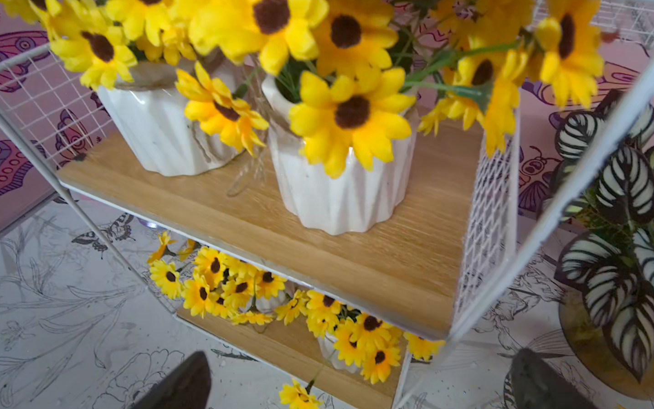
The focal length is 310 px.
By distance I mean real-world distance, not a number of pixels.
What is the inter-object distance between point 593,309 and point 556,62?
259 mm

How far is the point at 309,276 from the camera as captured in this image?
0.178m

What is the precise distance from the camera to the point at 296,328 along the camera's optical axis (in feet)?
1.322

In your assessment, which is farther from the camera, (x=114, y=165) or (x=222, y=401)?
(x=222, y=401)

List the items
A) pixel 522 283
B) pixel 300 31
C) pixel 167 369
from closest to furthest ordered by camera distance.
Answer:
1. pixel 300 31
2. pixel 167 369
3. pixel 522 283

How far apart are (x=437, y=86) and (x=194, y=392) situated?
0.121 m

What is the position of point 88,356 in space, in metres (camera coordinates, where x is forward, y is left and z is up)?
(0.413, 0.285, -0.171)

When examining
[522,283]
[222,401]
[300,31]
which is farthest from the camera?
[522,283]

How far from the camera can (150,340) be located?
0.420 m

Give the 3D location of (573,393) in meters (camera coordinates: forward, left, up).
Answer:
(0.069, -0.059, -0.042)

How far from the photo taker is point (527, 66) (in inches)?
3.22

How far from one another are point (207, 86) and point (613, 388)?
0.516 m

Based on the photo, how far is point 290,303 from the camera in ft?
1.002

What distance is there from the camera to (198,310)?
0.296m

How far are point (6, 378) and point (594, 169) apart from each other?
579 millimetres

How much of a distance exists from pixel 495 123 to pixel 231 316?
0.303 m

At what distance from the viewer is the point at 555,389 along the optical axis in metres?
0.072

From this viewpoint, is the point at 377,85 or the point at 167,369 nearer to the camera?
the point at 377,85

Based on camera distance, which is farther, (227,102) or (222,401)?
(222,401)

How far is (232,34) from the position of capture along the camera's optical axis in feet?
0.266

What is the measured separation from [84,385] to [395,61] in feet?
1.566

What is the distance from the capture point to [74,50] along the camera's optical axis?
15.1 centimetres

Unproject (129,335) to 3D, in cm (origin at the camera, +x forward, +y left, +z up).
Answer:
(42.5, 24.7, -15.3)
